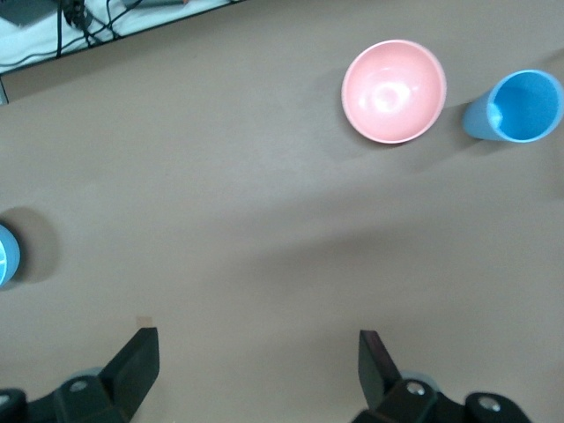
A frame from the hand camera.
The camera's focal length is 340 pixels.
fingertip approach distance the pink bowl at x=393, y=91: 13.9 in
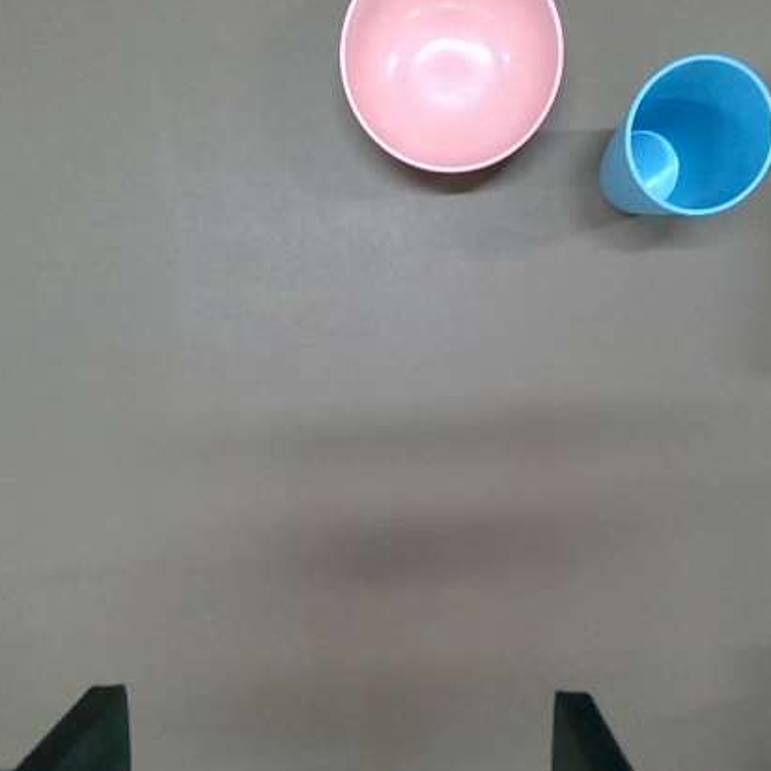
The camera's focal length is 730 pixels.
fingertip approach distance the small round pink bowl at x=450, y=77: 13.4 in
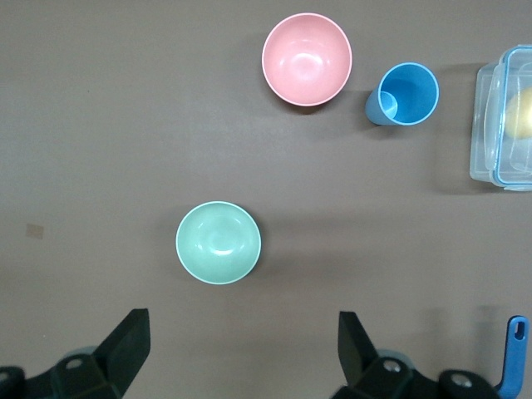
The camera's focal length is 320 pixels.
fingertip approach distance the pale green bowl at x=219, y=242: 15.3 in
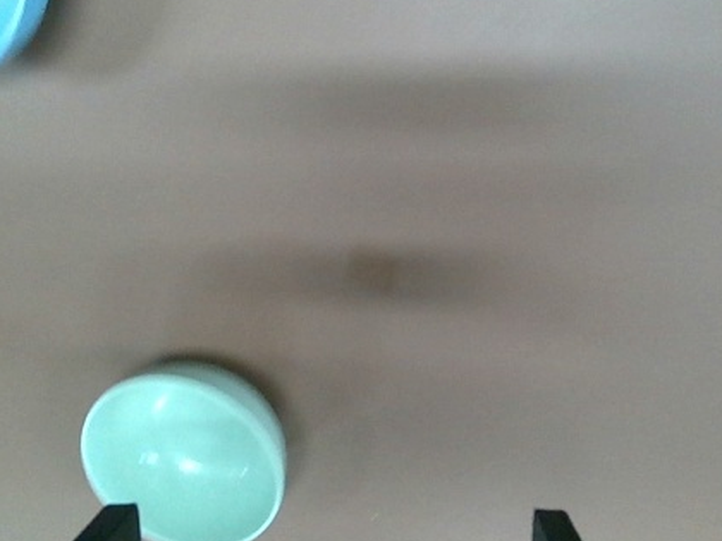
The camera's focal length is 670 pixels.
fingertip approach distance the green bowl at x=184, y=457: 11.2 in
